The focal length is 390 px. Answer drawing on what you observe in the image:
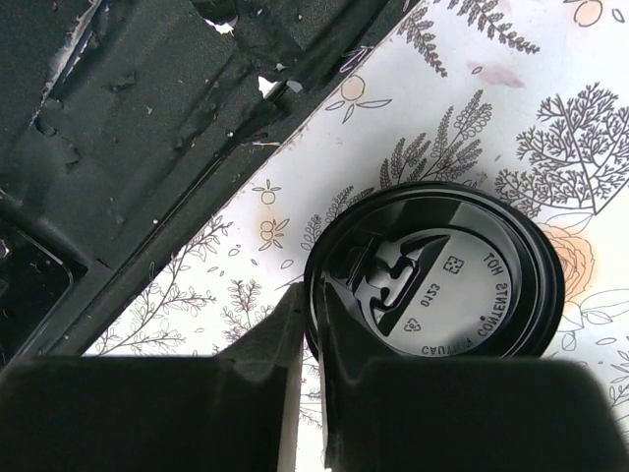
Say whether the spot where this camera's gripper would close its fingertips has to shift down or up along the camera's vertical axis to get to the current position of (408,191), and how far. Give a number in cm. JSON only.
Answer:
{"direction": "up", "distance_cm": 3.6}

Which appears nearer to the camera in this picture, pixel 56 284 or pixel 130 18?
pixel 130 18

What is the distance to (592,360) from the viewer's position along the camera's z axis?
6.69 inches

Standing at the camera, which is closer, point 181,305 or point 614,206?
point 614,206

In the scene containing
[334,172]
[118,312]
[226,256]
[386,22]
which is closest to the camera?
[386,22]

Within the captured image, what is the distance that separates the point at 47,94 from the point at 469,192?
16.1cm

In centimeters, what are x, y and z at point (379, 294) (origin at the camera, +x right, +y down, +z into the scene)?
(2.6, 2.1, 15.3)

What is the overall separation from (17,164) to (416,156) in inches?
6.45

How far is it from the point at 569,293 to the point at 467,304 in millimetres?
45

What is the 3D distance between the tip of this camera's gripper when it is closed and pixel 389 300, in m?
0.032

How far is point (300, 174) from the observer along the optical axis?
14.9 centimetres

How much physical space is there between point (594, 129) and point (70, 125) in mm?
193

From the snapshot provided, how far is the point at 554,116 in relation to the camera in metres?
0.129

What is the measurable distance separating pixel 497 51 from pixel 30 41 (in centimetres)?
16.3

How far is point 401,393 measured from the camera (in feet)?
0.108

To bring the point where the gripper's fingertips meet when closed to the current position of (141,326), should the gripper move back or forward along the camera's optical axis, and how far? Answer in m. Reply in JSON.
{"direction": "forward", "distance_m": 0.045}

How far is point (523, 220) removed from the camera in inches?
5.09

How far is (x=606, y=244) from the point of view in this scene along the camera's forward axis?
146mm

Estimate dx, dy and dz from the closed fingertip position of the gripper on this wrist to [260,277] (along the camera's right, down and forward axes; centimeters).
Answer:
(-2.3, -0.2, 2.3)

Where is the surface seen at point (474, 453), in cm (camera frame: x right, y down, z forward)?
(1.2, 1.6, 2.9)

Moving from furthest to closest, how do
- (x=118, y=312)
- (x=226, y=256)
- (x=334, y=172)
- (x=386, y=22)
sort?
(x=118, y=312) > (x=226, y=256) > (x=334, y=172) > (x=386, y=22)

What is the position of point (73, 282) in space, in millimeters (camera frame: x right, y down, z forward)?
(-117, 20, 185)

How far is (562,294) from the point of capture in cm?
13.6

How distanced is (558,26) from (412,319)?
0.111 meters

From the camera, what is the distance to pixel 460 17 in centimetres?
12.0

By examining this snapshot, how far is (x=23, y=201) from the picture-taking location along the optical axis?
6.70 inches

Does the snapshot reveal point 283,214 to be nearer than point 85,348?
Yes
